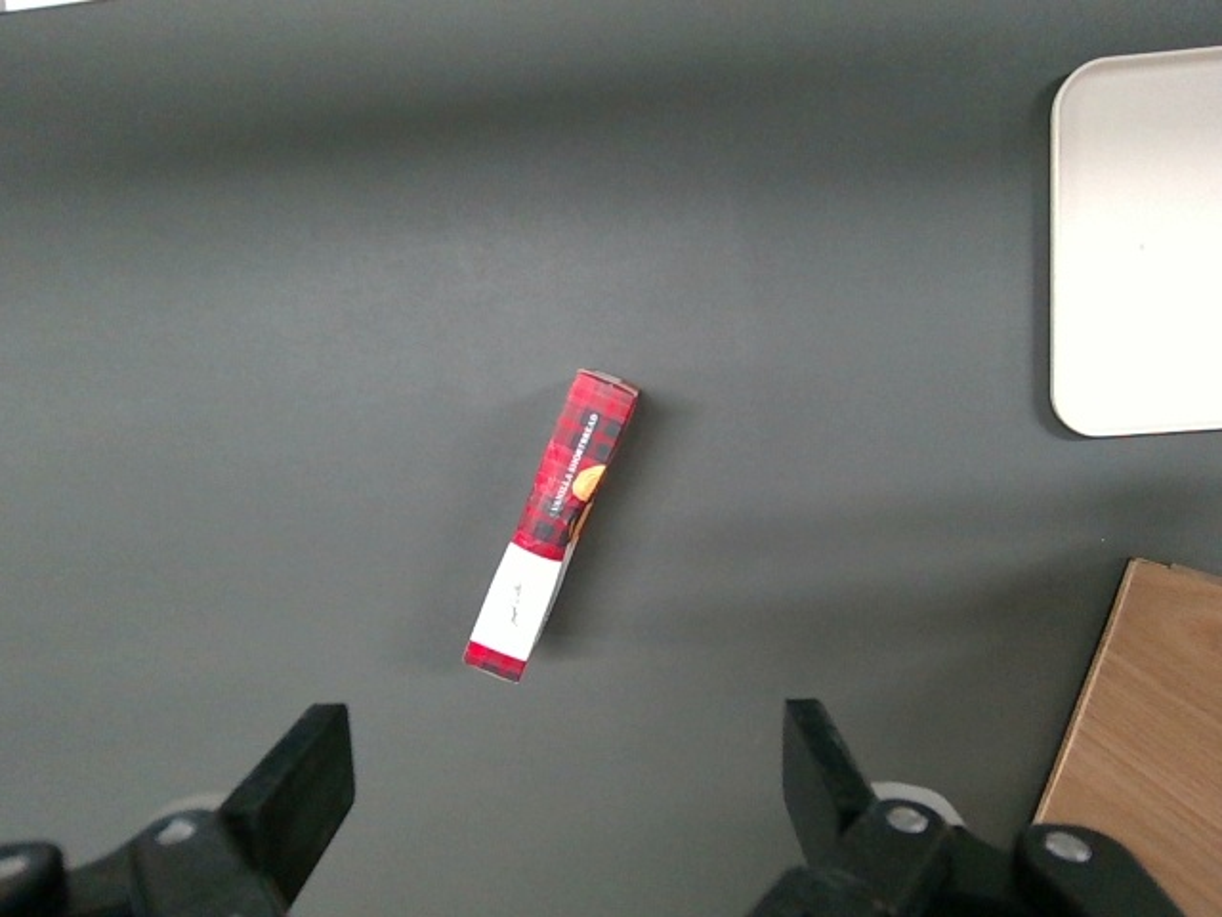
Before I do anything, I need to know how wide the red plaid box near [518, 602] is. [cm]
3.7 cm
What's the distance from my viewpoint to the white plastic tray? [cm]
51.4 cm
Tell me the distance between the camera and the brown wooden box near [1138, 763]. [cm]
49.9 cm
